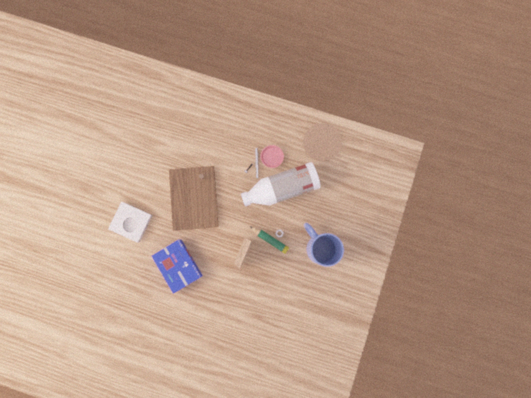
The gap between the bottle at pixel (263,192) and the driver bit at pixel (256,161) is 1.6 cm.
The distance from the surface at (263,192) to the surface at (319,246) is 18.1 cm.
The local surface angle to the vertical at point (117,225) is 90°.
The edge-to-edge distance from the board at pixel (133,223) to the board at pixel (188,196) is 4.6 cm.
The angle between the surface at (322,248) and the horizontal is 0°.
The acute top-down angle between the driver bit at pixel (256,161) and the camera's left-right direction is 88°.
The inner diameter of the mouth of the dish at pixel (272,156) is 4.9 cm.
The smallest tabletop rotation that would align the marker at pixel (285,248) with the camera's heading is 54°.
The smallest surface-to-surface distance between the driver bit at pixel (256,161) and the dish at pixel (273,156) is 0.6 cm.
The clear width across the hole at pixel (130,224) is 3.4 cm.
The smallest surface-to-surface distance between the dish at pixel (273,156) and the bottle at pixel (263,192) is 2.3 cm.
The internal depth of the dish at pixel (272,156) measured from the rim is 0.7 cm.
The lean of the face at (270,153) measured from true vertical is 89°.
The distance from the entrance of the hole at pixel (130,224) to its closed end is 1.1 cm.
